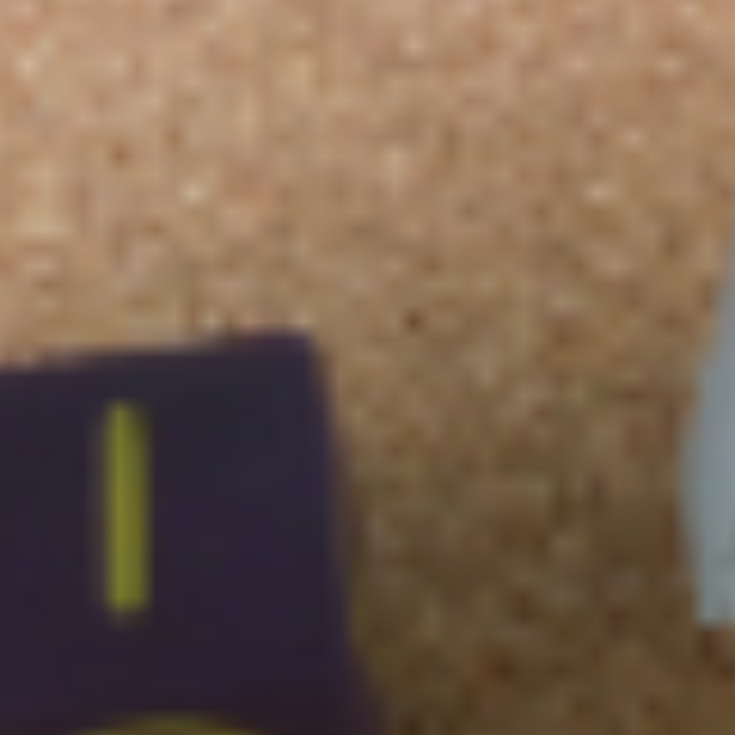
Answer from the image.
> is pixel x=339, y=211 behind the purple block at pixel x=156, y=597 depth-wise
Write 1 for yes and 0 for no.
1
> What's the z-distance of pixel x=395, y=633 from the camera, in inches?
7.7
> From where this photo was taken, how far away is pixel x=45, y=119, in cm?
23.9
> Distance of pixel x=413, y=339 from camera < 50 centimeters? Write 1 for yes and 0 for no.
1
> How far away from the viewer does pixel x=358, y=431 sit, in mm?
208
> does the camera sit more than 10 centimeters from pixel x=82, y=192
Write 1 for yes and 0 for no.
1
